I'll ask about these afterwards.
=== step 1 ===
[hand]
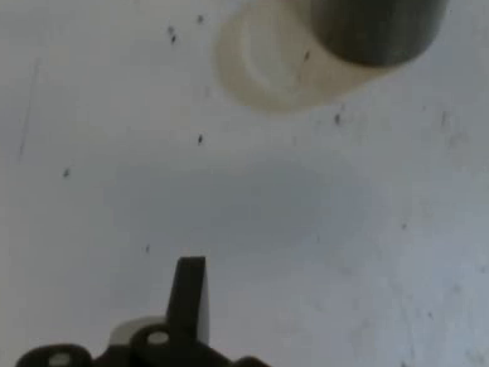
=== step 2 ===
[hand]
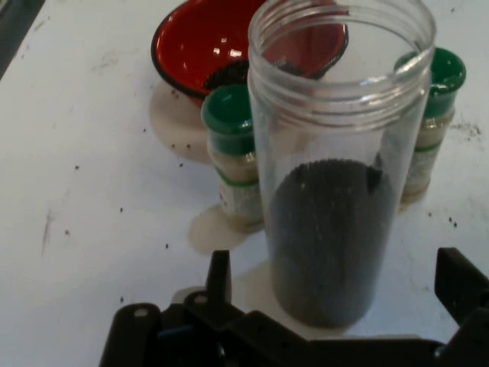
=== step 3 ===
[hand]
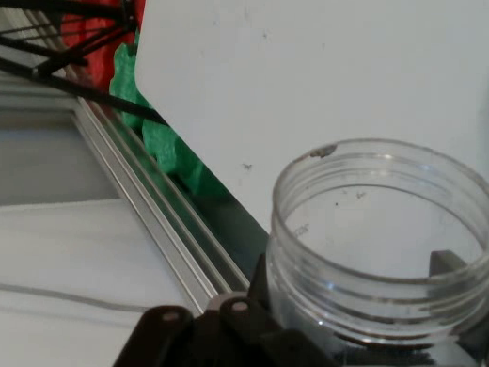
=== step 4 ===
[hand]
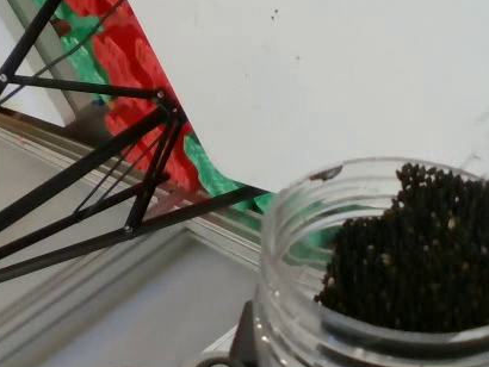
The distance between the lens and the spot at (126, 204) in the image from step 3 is 0.84 meters.
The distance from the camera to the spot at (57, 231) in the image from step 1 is 0.36 meters.
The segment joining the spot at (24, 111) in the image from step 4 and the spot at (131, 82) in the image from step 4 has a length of 0.54 meters.
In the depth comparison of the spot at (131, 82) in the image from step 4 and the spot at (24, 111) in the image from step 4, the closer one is the spot at (131, 82) in the image from step 4.
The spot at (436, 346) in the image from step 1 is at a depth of 0.33 meters.
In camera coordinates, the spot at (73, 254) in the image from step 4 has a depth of 0.81 meters.
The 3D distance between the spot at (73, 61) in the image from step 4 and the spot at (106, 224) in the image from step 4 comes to 0.30 meters.
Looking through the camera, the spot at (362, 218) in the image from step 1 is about 0.35 meters away.
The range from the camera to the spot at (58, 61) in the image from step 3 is 0.74 meters.
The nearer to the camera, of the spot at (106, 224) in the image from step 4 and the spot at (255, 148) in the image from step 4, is the spot at (255, 148) in the image from step 4.
